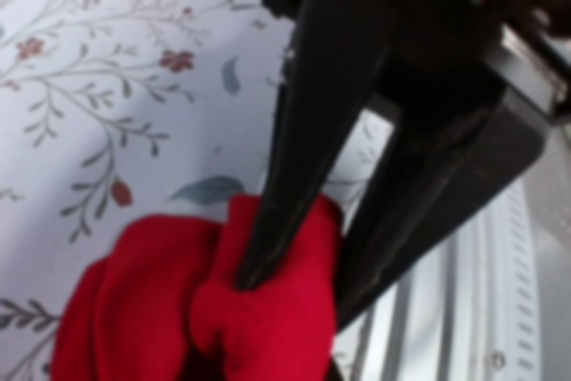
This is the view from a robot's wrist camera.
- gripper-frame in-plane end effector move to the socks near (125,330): 1.6 inches left, 0.7 inches up
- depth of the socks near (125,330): 3.3 inches
